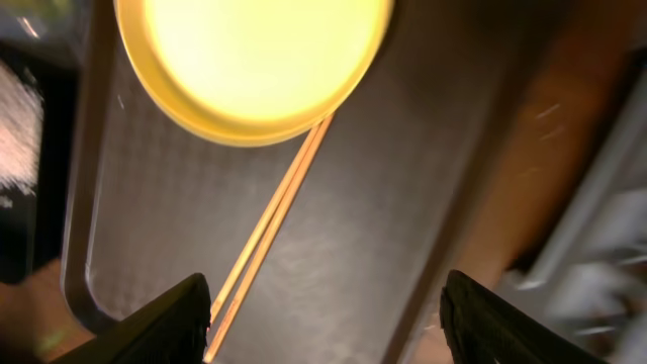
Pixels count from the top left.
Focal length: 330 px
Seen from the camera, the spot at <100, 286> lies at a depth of 30 cm.
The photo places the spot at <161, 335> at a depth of 7 cm.
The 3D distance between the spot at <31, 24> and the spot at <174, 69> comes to 13 cm.
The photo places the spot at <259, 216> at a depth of 26 cm.
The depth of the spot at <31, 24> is 26 cm.
